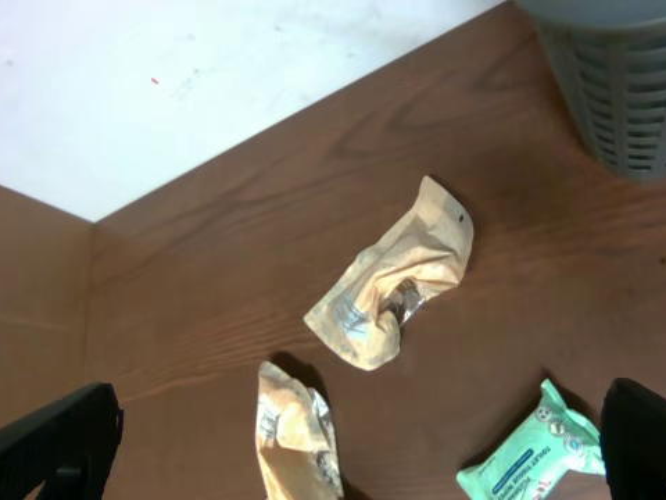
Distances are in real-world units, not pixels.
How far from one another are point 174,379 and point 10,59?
45.3cm

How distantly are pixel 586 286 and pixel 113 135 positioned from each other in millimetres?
651

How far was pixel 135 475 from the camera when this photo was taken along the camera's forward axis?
0.62 m

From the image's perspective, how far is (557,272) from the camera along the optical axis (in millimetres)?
436

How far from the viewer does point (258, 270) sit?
0.62 metres

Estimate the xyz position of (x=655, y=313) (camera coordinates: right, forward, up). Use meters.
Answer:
(0.279, 0.387, -0.055)

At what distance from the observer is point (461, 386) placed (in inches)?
17.57

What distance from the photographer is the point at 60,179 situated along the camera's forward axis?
73.8 centimetres

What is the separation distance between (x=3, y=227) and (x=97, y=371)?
0.903ft

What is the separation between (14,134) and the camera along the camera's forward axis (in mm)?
636

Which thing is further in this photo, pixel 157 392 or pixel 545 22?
pixel 157 392

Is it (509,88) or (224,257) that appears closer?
(509,88)

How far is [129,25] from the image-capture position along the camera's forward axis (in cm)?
51.6

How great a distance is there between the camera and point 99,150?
0.69 m

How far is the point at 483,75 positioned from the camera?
0.54 metres

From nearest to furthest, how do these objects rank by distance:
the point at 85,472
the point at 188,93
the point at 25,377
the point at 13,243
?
the point at 85,472 → the point at 188,93 → the point at 25,377 → the point at 13,243

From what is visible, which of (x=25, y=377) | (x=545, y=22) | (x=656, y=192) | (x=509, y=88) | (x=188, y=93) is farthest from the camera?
(x=25, y=377)

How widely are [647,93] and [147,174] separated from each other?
703mm

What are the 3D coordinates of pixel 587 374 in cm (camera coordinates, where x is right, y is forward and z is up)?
(22.6, 39.7, -11.0)

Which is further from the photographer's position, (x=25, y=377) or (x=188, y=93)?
(x=25, y=377)

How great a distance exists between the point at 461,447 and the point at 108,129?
623 mm

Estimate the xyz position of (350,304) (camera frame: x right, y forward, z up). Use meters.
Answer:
(0.018, 0.480, -0.058)

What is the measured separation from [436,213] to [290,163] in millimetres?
251
